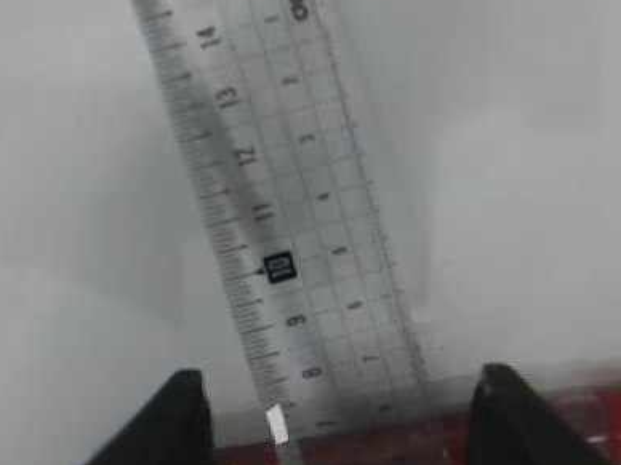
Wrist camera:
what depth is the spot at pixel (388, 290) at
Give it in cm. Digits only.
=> 14.2
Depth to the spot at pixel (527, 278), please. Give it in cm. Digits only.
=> 14.4
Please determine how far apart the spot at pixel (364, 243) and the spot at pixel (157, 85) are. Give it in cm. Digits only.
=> 4.5
